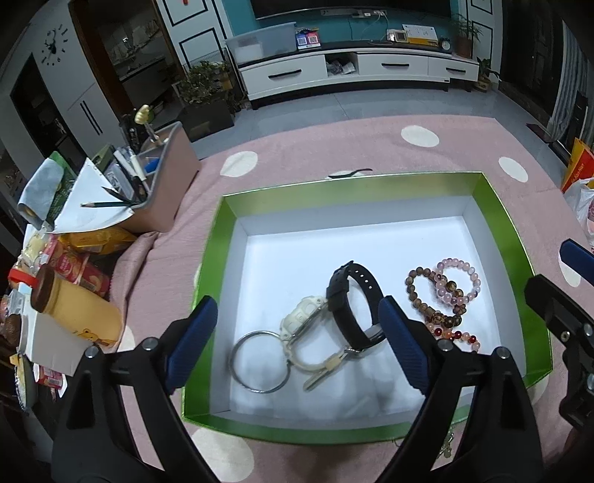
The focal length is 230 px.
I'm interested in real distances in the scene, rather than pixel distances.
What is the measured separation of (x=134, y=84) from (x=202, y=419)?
322.0 cm

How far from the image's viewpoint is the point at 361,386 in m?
0.157

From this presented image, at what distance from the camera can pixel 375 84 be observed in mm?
1394

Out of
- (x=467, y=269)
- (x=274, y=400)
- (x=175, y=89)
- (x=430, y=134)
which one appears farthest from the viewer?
(x=175, y=89)

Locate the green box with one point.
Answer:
(494, 223)

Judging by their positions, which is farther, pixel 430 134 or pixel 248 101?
pixel 248 101

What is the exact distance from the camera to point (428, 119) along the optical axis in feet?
1.160

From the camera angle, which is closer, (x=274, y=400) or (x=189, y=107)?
(x=274, y=400)

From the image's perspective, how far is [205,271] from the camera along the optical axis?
0.572 feet

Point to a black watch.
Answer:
(353, 297)

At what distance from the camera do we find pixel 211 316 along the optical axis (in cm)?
10.2

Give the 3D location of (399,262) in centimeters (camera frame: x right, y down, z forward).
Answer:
(10.5, 2.8, 21.5)

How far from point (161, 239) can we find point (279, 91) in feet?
5.002

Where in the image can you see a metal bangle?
[256,362]

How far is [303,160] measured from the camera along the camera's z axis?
34.3 cm

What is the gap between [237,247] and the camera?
23.8 cm

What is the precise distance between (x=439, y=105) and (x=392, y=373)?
177.8 cm

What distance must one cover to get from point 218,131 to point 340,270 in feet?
5.275

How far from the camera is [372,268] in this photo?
0.218 metres

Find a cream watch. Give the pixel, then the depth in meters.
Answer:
(303, 318), 0.165 meters

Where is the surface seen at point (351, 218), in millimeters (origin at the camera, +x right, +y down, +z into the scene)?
(58, -18, 237)
